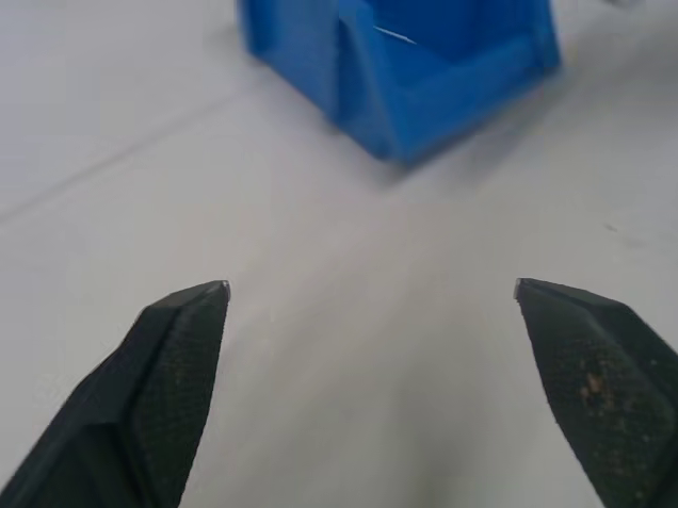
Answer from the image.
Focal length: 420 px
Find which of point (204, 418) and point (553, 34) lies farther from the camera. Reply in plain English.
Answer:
That would be point (553, 34).
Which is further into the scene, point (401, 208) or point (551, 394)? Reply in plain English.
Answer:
It would be point (401, 208).
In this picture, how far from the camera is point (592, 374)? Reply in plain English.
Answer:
The camera is 0.072 m from point (592, 374).
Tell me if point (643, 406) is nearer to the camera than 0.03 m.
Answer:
no
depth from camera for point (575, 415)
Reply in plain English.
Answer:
0.077 m, roughly.
